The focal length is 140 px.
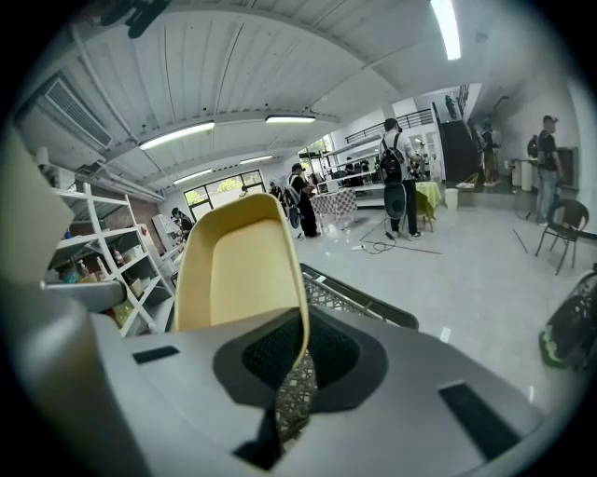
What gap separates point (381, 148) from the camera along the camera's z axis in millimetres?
1535

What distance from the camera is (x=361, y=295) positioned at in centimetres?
44.4

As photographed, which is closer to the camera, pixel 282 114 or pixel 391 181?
pixel 391 181

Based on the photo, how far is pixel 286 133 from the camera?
3802mm

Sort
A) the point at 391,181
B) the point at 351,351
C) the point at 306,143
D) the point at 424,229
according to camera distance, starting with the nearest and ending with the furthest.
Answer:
the point at 351,351
the point at 391,181
the point at 424,229
the point at 306,143

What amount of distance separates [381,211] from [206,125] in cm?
392.7

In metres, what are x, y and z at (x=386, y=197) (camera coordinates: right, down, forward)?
(1.106, -0.511, 1.685)

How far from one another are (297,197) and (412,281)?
2.121m

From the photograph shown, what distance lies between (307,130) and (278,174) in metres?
2.057

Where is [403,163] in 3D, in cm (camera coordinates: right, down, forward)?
(120.0, -87.6, 137.3)

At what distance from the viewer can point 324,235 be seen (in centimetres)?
287.9

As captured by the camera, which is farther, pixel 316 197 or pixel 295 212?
pixel 316 197

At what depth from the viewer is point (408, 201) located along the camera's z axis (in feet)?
5.066

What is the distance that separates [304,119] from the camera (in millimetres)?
2554

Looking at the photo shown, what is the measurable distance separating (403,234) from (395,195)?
2.330 ft

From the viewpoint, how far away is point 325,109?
281.3 centimetres

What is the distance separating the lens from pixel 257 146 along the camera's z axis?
4034mm
